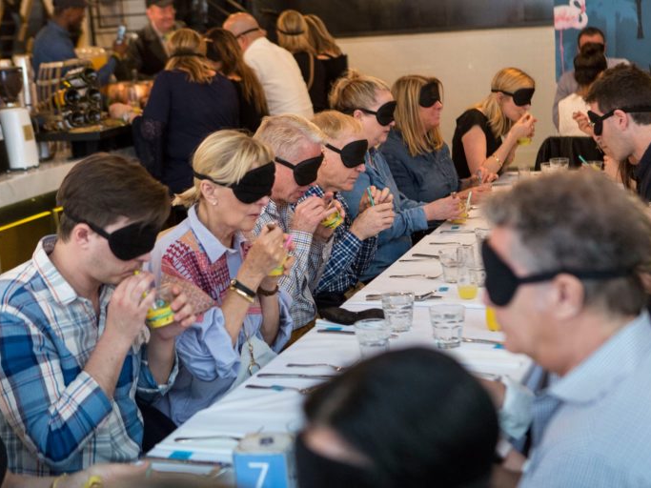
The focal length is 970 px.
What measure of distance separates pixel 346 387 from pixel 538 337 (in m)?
0.63

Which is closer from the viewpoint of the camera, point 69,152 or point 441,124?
point 69,152

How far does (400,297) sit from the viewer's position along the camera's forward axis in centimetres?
285

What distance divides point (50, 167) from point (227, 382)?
276 centimetres

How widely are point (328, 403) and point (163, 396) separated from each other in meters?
1.86

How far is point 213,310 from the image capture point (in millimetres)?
2772

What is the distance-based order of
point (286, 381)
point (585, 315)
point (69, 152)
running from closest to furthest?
1. point (585, 315)
2. point (286, 381)
3. point (69, 152)

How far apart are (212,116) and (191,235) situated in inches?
115

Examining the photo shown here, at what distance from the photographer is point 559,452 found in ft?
4.92

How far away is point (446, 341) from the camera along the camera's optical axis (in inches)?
105

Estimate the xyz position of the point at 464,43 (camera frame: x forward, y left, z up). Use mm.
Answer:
(9134, -1305, 1882)

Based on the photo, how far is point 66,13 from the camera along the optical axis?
21.0 feet

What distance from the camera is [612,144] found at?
4.36 m

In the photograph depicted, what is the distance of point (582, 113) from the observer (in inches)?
226

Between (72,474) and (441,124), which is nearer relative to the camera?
(72,474)

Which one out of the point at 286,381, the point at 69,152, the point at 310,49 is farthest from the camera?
the point at 310,49

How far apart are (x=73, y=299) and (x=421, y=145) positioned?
3.01m

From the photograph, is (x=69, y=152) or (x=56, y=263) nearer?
(x=56, y=263)

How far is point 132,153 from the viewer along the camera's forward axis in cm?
611

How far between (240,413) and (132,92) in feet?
14.4

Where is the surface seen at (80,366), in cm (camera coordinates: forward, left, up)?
(241, 61, -30)

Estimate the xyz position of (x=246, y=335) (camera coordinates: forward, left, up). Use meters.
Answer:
(3.01, 0.24, -0.28)

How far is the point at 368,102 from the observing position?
15.0 ft
